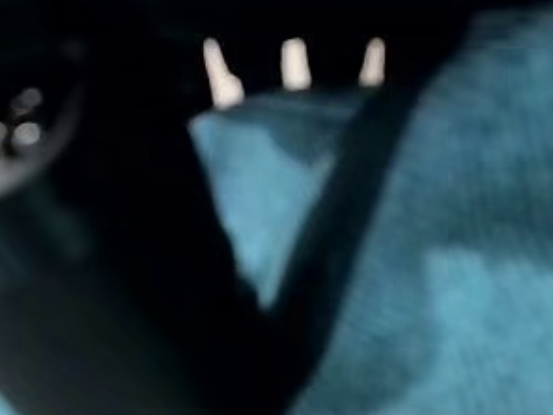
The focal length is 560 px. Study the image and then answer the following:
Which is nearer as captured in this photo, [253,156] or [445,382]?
[445,382]

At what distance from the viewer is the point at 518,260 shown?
0.07 metres

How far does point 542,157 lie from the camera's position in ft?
0.23

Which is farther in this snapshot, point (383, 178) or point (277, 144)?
point (277, 144)

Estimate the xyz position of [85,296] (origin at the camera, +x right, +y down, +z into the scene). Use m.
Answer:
(-0.021, 0.009, 0.064)

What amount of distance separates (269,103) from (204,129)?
1.8 cm

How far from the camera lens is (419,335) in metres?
0.07

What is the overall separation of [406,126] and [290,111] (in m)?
0.03

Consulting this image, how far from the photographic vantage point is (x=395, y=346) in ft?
0.24

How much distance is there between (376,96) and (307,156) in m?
0.02

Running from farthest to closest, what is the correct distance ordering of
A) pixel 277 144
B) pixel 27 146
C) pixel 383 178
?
pixel 277 144
pixel 383 178
pixel 27 146

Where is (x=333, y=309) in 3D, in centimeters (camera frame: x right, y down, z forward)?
(0.8, 1.4, 8.0)

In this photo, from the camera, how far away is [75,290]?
63 mm

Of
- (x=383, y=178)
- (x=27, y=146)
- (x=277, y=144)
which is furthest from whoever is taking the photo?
(x=277, y=144)

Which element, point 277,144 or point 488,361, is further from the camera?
point 277,144

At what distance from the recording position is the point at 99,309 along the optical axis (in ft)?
0.21

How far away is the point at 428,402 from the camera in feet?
0.23

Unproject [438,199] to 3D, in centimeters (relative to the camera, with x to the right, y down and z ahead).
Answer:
(2.2, -0.1, 7.4)

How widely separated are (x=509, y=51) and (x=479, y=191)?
20 millimetres

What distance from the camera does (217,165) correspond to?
0.11 m

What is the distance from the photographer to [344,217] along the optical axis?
3.24 inches
